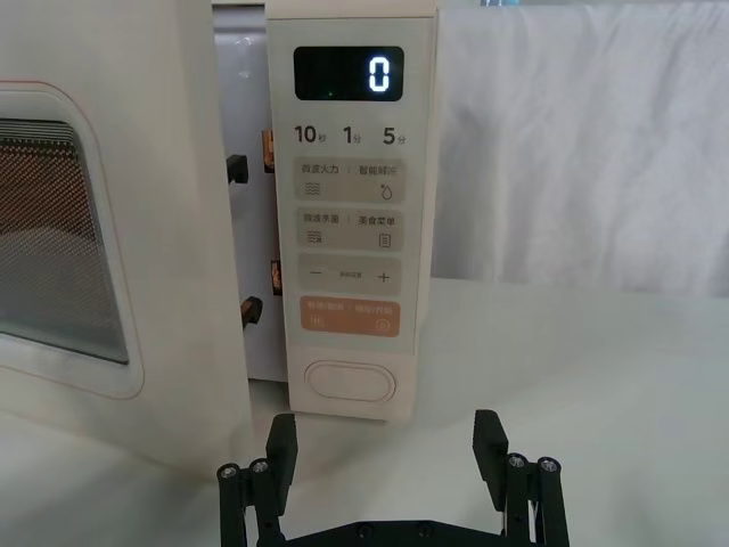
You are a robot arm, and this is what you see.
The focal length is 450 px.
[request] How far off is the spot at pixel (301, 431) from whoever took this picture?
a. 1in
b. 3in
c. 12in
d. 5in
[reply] c.
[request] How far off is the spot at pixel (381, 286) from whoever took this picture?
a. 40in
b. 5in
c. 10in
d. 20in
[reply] c.
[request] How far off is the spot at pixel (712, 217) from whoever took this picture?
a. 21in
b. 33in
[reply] a.
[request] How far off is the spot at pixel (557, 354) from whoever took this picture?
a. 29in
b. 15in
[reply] b.
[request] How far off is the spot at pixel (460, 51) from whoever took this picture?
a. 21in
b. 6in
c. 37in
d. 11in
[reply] a.
